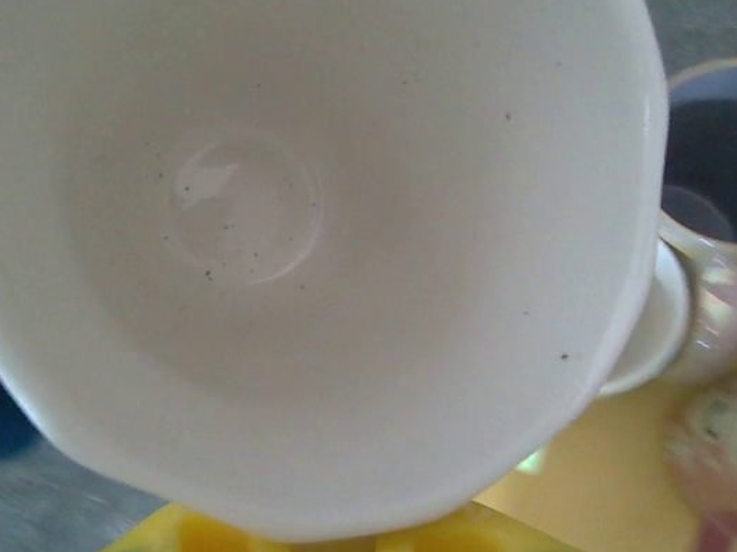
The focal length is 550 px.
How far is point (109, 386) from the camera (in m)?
0.063
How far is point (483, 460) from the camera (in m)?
0.066
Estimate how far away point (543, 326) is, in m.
0.077
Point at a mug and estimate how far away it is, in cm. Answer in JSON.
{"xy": [725, 164], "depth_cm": 27.0}
